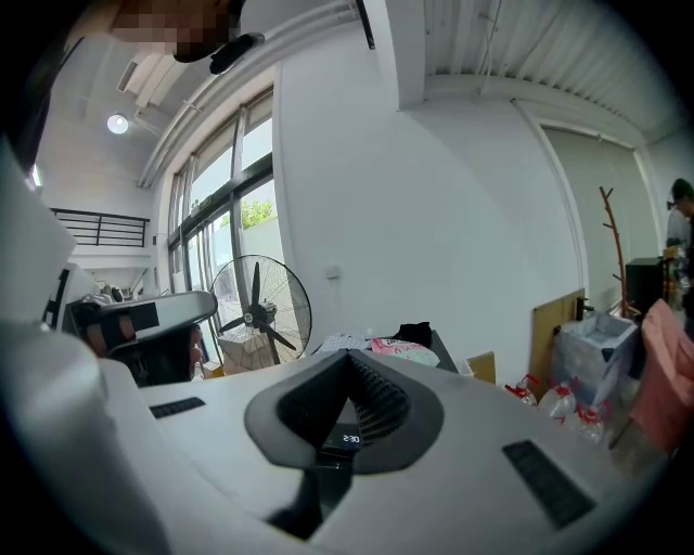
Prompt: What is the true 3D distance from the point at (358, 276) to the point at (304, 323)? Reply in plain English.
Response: Best guess: 58 centimeters.

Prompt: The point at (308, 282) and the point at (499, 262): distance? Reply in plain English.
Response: Around 167 centimeters, point to point.

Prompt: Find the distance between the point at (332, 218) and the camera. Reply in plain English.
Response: Estimated at 141 centimeters.

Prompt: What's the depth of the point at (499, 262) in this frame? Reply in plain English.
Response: That's 106 centimeters.

